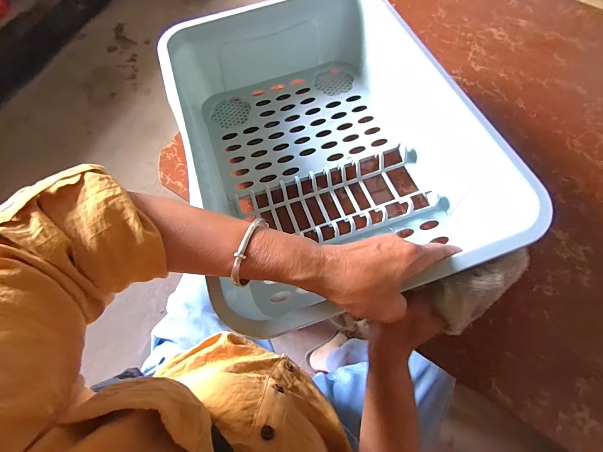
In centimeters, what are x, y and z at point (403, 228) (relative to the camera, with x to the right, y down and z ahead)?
(13.1, 0.2, 41.2)

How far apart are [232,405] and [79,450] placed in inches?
6.41

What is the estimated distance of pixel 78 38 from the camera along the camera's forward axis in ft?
4.401

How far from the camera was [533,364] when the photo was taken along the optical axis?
40.8 cm

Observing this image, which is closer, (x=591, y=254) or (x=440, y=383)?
(x=591, y=254)

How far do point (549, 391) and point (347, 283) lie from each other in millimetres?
345

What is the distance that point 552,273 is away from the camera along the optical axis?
0.447 metres

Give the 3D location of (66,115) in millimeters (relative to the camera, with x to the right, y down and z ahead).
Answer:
(-951, -447, 1163)

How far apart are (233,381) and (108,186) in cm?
24.2

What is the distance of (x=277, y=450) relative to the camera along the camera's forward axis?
272 millimetres

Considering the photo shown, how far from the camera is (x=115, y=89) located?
4.289ft

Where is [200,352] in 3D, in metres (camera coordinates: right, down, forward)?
(-0.136, 0.168, 0.412)

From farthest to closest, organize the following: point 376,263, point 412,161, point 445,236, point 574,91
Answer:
1. point 574,91
2. point 412,161
3. point 445,236
4. point 376,263

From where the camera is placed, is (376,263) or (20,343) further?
(376,263)

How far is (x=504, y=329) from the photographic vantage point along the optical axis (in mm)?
421

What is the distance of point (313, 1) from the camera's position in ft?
1.493

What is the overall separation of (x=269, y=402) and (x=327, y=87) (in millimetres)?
467

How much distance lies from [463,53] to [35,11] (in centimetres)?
170.1

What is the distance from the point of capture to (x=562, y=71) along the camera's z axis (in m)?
0.588

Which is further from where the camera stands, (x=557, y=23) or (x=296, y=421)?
(x=557, y=23)

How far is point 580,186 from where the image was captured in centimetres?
50.0

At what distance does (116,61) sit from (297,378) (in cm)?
159.2

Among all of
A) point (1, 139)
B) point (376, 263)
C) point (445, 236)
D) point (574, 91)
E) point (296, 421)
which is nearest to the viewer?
point (376, 263)
